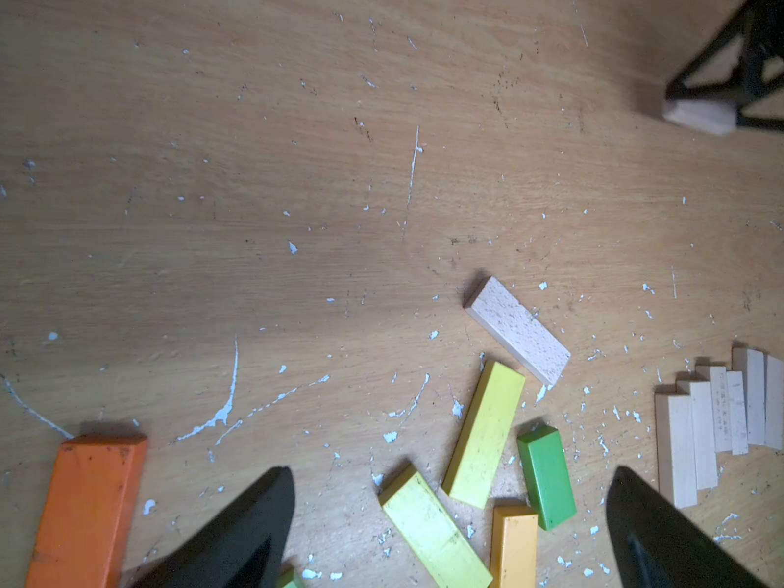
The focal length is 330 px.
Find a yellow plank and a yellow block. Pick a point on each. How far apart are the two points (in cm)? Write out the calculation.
Yellow plank: at (515, 519), depth ≈ 22.9 cm
Yellow block: at (482, 439), depth ≈ 22.8 cm
Offset in the image plane ≈ 5.7 cm
Depth offset = 22.9 - 22.8 = 0.1 cm
Total distance = sqrt(offset in the image plane^2 + depth offset^2) = sqrt(5.7^2 + 0.1^2) = 5.7 cm
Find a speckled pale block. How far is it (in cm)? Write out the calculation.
Location: (495, 309)
Edge pixels: (477, 290), (561, 372)
Apparent size = sqrt((561 - 477)^2 + (372 - 290)^2) = 117 px
True size ≈ 9.1 cm
Distance = focal length * true size / apparent size = 330 * 9.1 / 117 = 25.7 cm
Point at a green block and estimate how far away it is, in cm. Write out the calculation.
Location: (541, 444)
Edge pixels: (525, 482), (568, 473)
Apparent size = sqrt((568 - 525)^2 + (482 - 473)^2) = 44 px
True size ≈ 3.3 cm
Distance = focal length * true size / apparent size = 330 * 3.3 / 44 = 24.8 cm
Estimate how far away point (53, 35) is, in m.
0.176
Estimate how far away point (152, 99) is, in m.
0.189
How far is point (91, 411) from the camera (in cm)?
16.7
